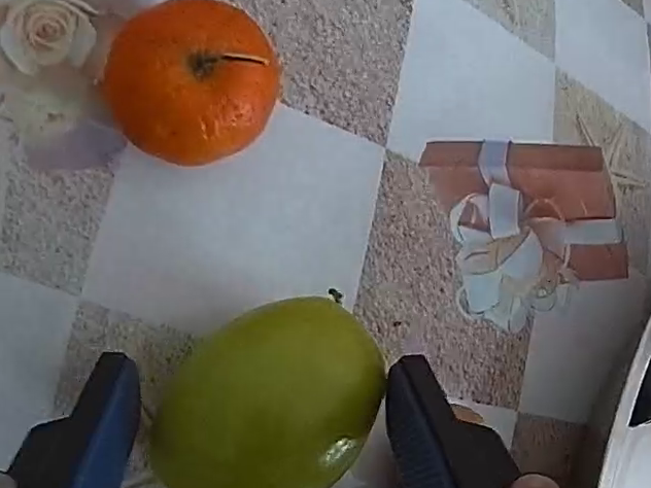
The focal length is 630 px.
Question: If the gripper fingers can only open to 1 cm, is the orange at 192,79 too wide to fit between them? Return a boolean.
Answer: true

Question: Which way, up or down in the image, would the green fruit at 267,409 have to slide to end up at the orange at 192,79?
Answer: up

